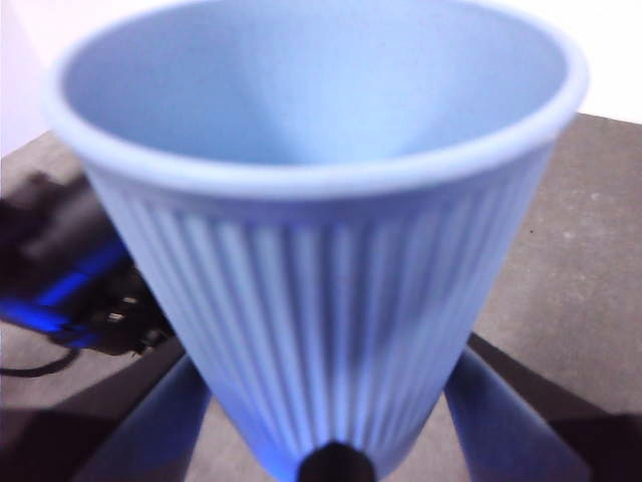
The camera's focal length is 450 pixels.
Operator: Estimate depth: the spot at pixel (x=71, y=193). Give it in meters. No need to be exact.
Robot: 0.26
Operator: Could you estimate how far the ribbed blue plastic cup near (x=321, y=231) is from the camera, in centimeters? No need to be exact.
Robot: 5
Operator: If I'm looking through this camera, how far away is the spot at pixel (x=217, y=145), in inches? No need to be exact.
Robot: 4
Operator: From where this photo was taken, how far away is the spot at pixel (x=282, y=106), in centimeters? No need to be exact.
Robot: 11
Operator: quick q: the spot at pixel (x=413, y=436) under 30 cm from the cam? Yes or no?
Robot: Yes
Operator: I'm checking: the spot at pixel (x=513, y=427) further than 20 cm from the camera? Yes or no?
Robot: No
